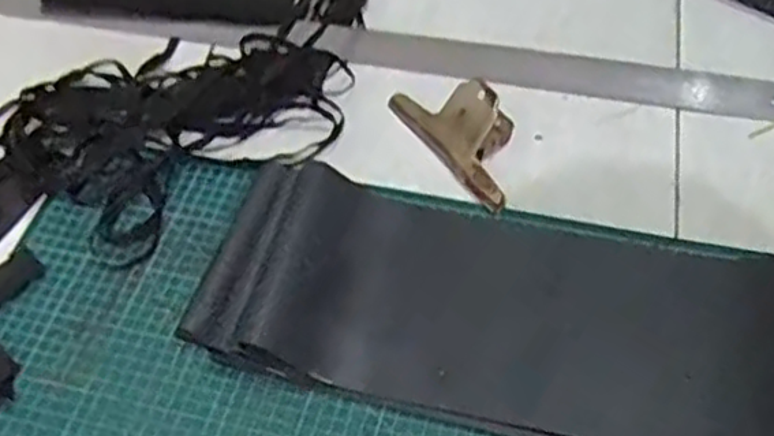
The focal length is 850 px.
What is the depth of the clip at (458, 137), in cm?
65.4
